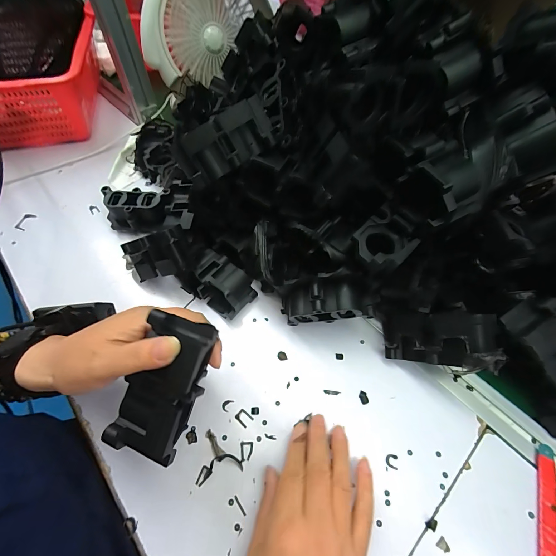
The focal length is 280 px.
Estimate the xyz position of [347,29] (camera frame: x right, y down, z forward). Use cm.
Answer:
(6.8, -24.3, 27.5)

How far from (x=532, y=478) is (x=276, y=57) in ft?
1.776

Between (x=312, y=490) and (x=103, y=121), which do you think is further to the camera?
(x=103, y=121)

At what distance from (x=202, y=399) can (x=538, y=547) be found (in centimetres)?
31.5

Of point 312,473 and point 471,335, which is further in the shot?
point 471,335

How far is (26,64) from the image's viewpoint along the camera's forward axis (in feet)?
2.328

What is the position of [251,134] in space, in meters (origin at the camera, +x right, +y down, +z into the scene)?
(-0.027, -0.147, 0.287)

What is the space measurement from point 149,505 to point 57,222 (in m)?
0.416

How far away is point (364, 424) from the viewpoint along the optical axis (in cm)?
28.3

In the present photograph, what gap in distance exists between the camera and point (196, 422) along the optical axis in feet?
0.919

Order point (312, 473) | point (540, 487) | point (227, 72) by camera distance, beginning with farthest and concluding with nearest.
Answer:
point (227, 72)
point (540, 487)
point (312, 473)

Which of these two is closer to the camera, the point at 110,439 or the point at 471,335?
the point at 110,439

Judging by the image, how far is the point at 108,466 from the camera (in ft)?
0.854

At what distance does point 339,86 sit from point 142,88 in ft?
1.551

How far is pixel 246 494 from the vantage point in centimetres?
25.0

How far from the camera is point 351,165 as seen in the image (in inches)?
9.29

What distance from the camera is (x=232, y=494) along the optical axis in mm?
250

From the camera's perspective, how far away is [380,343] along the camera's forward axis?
1.081 feet

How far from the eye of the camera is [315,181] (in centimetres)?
26.5

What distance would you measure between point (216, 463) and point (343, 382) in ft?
0.483

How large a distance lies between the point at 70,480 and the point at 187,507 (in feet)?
0.320

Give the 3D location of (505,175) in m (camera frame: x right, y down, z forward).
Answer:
(0.199, -0.089, 0.245)

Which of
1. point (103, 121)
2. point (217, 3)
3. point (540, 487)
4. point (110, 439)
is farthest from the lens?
point (103, 121)
